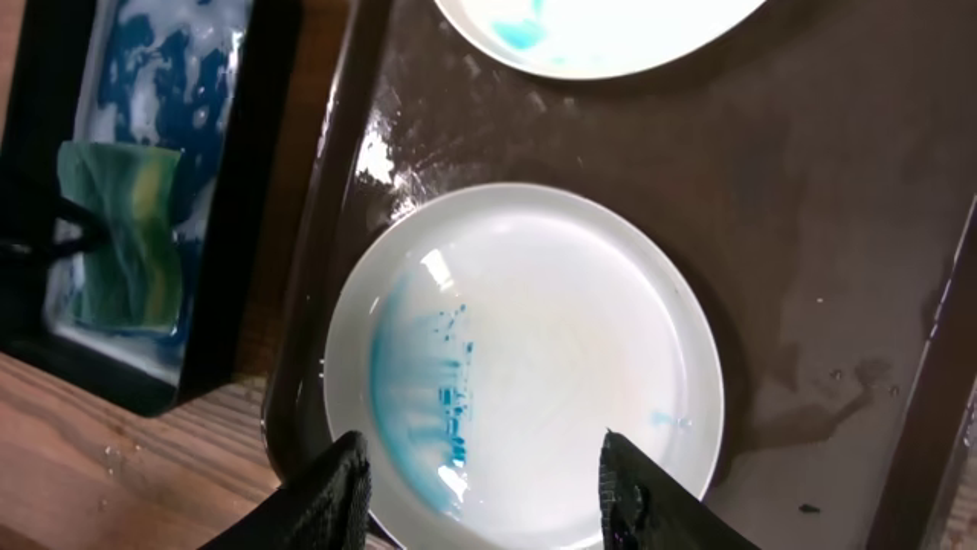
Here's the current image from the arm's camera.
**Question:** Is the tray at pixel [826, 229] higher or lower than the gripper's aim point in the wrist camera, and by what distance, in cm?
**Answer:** 0.4 centimeters up.

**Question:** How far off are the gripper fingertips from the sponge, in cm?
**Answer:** About 29.5 centimeters.

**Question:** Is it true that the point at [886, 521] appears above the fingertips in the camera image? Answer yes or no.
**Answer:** No.

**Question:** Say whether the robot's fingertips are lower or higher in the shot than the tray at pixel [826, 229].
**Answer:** Lower.

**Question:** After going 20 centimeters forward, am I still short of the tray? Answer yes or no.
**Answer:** No.

